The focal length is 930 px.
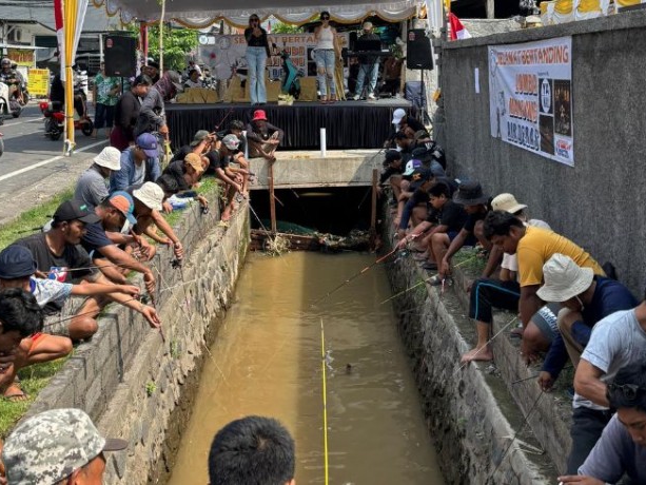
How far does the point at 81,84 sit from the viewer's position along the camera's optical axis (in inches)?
1065

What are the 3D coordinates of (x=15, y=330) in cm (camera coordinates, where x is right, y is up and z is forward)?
(-162, -46, 490)

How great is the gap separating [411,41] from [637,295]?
11136 millimetres

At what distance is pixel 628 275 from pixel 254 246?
10.8m

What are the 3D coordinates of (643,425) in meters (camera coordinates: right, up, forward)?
(1.26, -0.72, 3.65)

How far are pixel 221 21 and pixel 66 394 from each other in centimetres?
1814

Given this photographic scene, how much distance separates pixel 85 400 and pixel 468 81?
28.2ft

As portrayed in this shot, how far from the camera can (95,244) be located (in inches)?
294

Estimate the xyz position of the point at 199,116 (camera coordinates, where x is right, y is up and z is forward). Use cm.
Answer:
(-248, 254, 1869)

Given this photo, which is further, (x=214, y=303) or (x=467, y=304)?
(x=214, y=303)

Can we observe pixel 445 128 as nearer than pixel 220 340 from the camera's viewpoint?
No

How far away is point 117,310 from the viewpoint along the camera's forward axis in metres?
7.35

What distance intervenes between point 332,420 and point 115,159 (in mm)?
3417

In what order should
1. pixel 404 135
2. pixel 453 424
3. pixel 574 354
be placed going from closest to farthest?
pixel 574 354
pixel 453 424
pixel 404 135

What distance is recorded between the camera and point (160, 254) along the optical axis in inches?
357

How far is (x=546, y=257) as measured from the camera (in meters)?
6.29

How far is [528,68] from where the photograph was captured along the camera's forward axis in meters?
9.68

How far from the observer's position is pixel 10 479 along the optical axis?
9.79 ft

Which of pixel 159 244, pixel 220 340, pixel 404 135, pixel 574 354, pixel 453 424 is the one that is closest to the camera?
pixel 574 354

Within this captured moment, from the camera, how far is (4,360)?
16.9 feet

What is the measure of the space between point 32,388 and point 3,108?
23223 millimetres

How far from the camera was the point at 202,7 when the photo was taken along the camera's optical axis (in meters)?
21.0

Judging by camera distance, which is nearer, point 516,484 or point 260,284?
point 516,484
